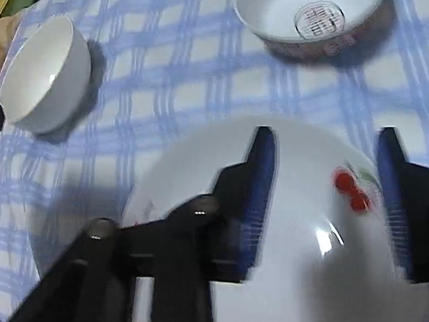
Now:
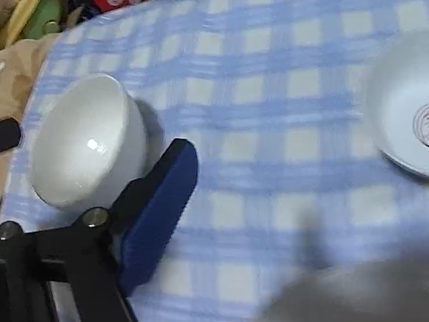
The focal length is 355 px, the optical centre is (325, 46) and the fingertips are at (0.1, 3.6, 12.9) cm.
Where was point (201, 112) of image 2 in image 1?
[133, 37]
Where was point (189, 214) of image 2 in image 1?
[117, 114]
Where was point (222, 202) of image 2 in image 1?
[139, 98]
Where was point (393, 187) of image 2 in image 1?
[268, 68]
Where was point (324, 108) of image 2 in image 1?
[226, 19]
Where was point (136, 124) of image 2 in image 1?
[82, 54]
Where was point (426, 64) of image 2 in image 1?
out of view
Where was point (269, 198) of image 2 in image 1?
[172, 88]
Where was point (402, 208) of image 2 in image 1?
[274, 82]
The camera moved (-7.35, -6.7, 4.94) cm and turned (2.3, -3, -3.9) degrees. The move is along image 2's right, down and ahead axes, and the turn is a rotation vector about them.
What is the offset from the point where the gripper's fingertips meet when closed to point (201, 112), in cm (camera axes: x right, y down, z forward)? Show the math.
Same point in image 1: (133, 37)
Lens distortion: too large to triangulate
Estimated depth ~ 29.2 cm
Right of the camera ~ -10.9 cm
Down from the camera ~ 5.7 cm
Offset = (right, down, depth) - fingertips = (-10.9, 5.7, 29.2) - (0.1, 3.6, 12.9) = (-11.0, 2.1, 16.3) cm
Is that point where the fingertips would close? no
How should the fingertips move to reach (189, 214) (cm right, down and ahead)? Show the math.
Same point in image 1: (117, 114)
Lens distortion: too large to triangulate
Estimated depth ~ 23.1 cm
Right of the camera ~ -10.2 cm
Down from the camera ~ 12.6 cm
Offset = (right, down, depth) - fingertips = (-10.2, 12.6, 23.1) - (0.1, 3.6, 12.9) = (-10.3, 9.0, 10.2) cm
Is that point where the fingertips would close? no
